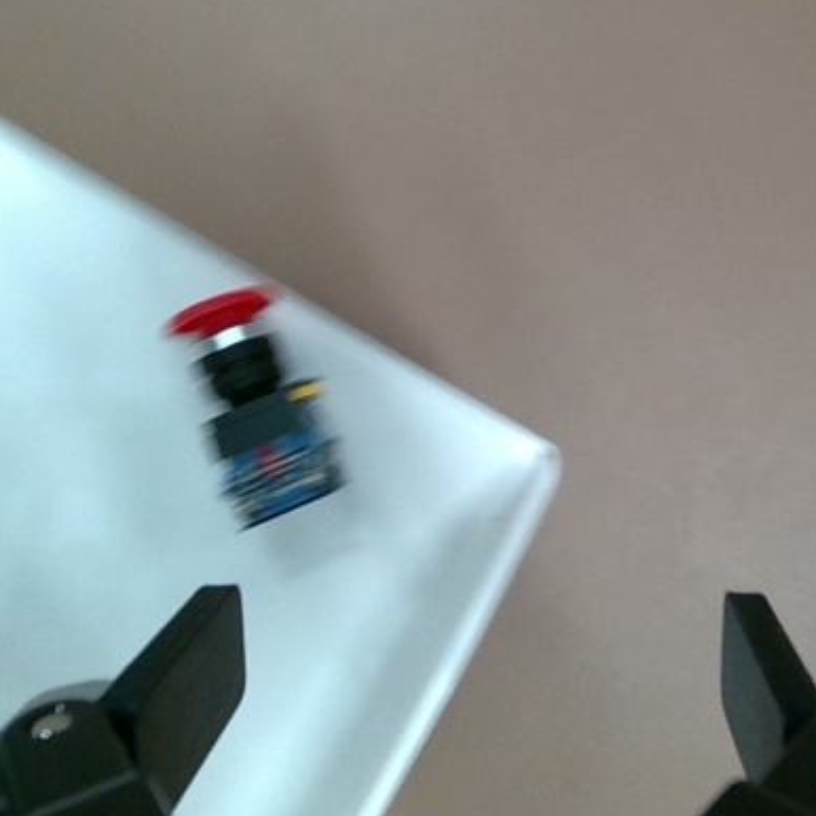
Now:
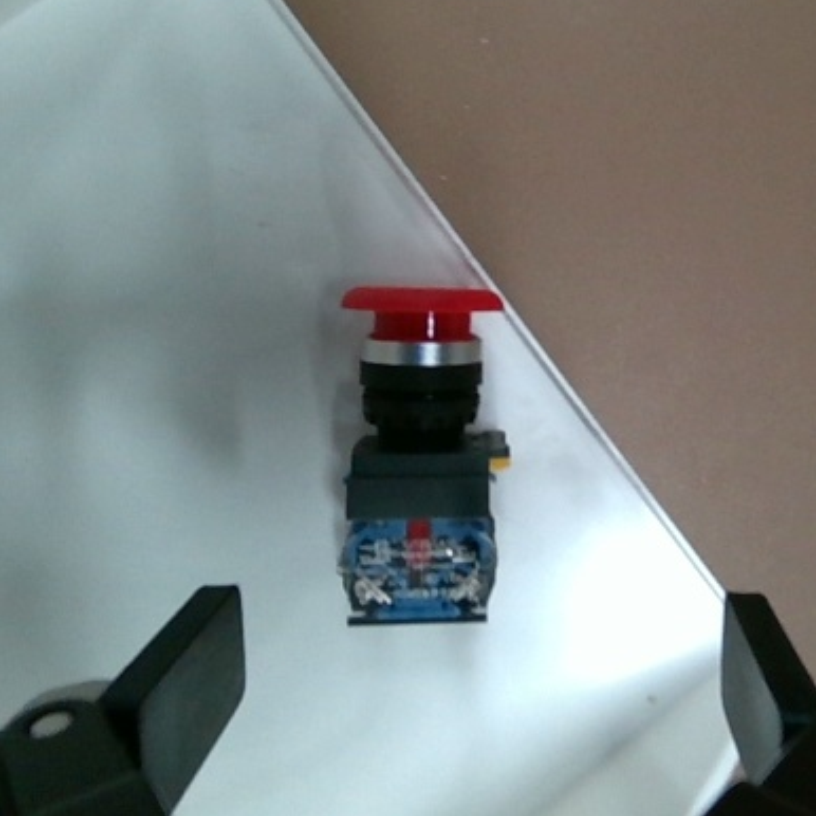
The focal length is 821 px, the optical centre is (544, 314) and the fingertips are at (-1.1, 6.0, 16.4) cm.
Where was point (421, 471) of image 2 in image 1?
[252, 413]
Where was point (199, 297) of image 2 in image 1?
[87, 377]
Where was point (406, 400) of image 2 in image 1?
[224, 374]
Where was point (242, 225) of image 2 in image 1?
[98, 319]
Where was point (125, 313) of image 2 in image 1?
[44, 409]
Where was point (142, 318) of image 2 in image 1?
[54, 403]
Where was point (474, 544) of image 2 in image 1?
[306, 445]
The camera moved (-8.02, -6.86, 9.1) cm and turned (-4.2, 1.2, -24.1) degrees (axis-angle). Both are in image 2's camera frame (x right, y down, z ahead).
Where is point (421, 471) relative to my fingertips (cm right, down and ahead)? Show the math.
Match in image 1: (252, 413)
Lens distortion: small
Without the rotation = (252, 413) rotated by (4.2, -1.2, 24.1) degrees = (231, 223)
Parallax in y = 223 - 471 = -248 px
Pixels from centre = 223 - 314 = -91 px
Depth = (focal length * move down - pixels from centre * move ahead) / parallax = (821 * (-6.86) - (-91) * 9.1) / (-248) = (-5632.06 - (-828.1)) / (-248) = -4803.96 / (-248) = 19.4 cm
Right of the camera = (x - centre x) * depth / focal length = (421 - 544) * 19.4 / 821 = -2.9 cm
Down from the camera = (y - centre y) * depth / focal length = (471 - 314) * 19.4 / 821 = 3.7 cm
Offset = (right, down, depth) - fingertips = (-2.9, 3.7, 19.4) - (-1.1, 6.0, 16.4) = (-1.8, -2.3, 3.0) cm
Between the fingers? no
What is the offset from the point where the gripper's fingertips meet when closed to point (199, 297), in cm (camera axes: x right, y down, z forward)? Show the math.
Match in image 1: (87, 377)
Lens distortion: small
Without the rotation = (87, 377) rotated by (4.2, -1.2, 24.1) degrees = (89, 120)
Parallax in y = 120 - 297 = -177 px
Pixels from centre = 120 - 314 = -194 px
Depth = (focal length * move down - pixels from centre * move ahead) / parallax = (821 * (-6.86) - (-194) * 9.1) / (-177) = (-5632.06 - (-1765.4)) / (-177) = -3866.66 / (-177) = 21.8 cm
Right of the camera = (x - centre x) * depth / focal length = (199 - 544) * 21.8 / 821 = -9.2 cm
Down from the camera = (y - centre y) * depth / focal length = (297 - 314) * 21.8 / 821 = -0.5 cm
Offset = (right, down, depth) - fingertips = (-9.2, -0.5, 21.8) - (-1.1, 6.0, 16.4) = (-8.1, -6.5, 5.4) cm
Between the fingers? no
